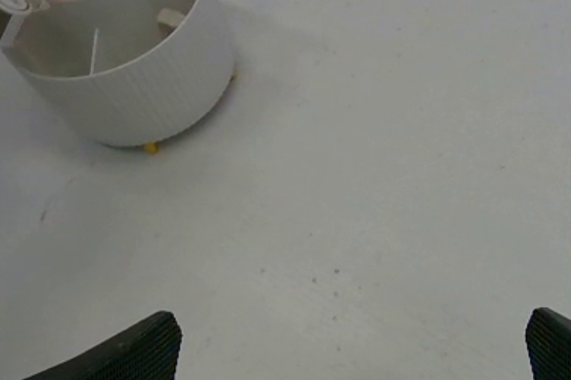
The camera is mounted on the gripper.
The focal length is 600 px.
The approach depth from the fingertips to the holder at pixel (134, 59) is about 27 cm.
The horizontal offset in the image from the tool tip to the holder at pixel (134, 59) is 15 cm left.
